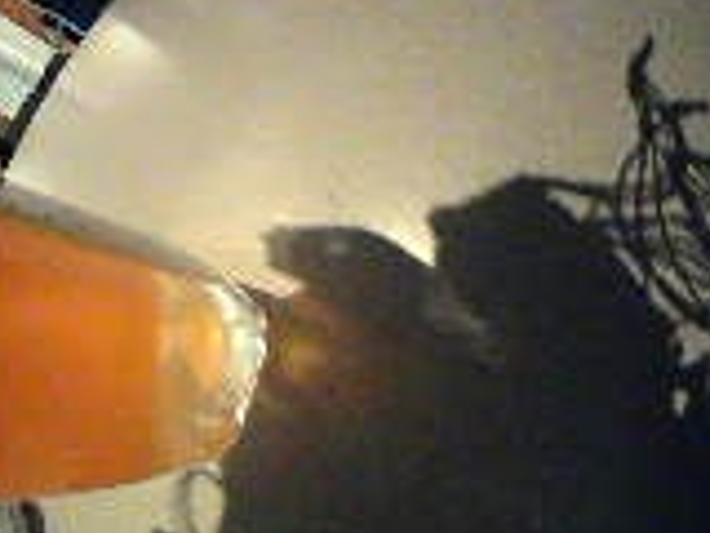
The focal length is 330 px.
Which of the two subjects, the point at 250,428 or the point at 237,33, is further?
the point at 237,33

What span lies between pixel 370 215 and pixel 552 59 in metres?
0.07

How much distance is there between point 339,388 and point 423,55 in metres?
0.10

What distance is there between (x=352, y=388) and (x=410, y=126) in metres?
0.07

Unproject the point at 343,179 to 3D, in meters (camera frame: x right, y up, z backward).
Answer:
(-0.003, 0.026, -0.101)

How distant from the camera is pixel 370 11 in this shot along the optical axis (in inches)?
4.54

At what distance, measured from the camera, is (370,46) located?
11.1 centimetres

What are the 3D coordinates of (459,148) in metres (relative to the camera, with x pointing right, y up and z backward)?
(0.029, 0.031, -0.089)

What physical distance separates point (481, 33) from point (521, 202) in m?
0.06

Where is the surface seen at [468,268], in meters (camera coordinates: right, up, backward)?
(0.027, -0.001, -0.082)

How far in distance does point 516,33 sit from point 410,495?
0.13 m

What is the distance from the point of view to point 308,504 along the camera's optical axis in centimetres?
7.8

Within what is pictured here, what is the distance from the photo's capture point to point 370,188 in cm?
9.7

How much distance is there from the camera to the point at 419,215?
89mm

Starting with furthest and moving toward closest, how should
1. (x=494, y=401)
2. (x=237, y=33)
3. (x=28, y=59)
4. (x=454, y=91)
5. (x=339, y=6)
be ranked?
(x=28, y=59)
(x=237, y=33)
(x=339, y=6)
(x=454, y=91)
(x=494, y=401)

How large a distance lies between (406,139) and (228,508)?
0.401ft

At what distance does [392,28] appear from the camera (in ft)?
0.36

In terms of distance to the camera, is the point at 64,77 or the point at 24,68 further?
the point at 24,68

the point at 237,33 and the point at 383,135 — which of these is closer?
the point at 383,135

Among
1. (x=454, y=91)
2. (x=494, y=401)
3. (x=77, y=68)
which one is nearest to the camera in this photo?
(x=494, y=401)

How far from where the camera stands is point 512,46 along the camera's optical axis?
0.09 meters

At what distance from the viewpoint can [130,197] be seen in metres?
0.14

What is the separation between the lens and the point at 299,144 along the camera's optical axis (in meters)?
0.11
